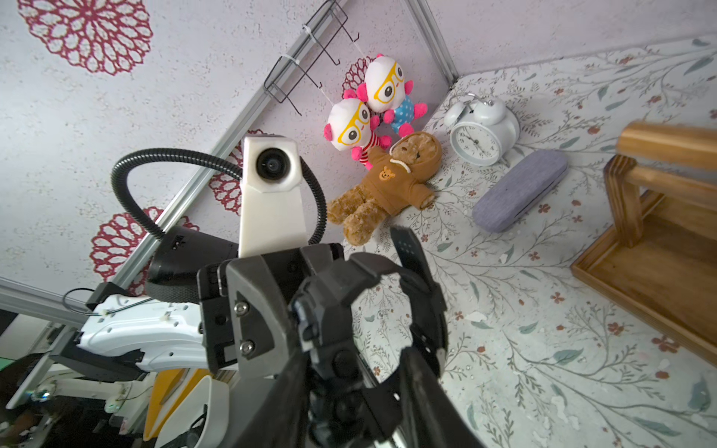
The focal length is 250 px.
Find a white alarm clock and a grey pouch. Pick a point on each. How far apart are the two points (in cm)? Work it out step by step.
White alarm clock: at (484, 126), depth ≈ 42.5 cm
Grey pouch: at (539, 171), depth ≈ 39.3 cm
Difference across the image ≈ 10.4 cm
Depth difference = 42.5 - 39.3 = 3.2 cm
Straight-line distance = sqrt(difference across the image^2 + depth difference^2) = sqrt(10.4^2 + 3.2^2) = 10.9 cm
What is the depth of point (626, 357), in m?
0.264
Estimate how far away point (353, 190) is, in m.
0.609
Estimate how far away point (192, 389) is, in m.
0.704
